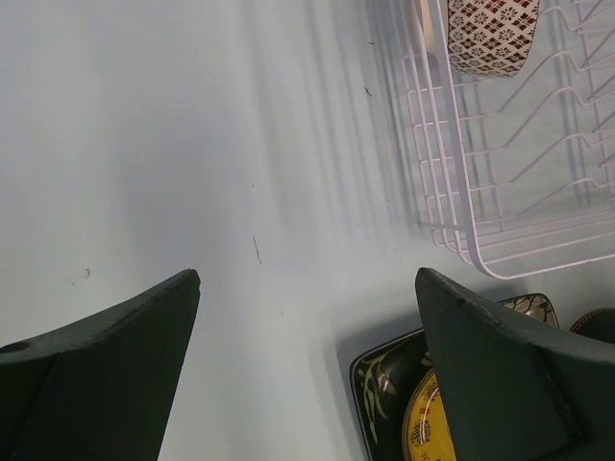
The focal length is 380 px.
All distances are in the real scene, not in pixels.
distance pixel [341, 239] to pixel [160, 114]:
19cm.
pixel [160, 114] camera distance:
31cm.
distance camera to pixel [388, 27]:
34cm.
